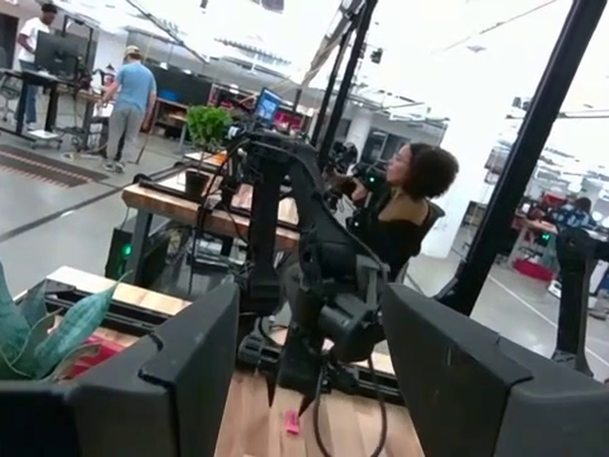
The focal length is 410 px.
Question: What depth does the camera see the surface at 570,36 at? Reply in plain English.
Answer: Somewhere near 62 cm.

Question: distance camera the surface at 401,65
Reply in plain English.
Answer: Looks like 501 cm.

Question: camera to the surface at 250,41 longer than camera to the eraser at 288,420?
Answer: yes

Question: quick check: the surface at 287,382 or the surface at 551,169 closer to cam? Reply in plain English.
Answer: The surface at 287,382, it seems.

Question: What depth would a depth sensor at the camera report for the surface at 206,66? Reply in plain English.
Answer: Looks like 509 cm.

